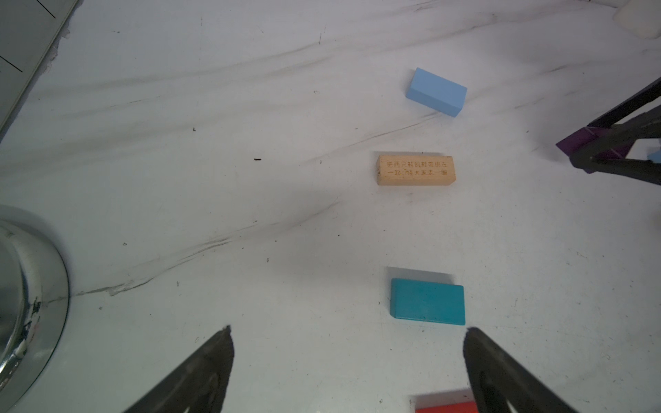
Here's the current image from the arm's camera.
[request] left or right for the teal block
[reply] Right.
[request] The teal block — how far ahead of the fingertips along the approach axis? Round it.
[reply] 7 centimetres.
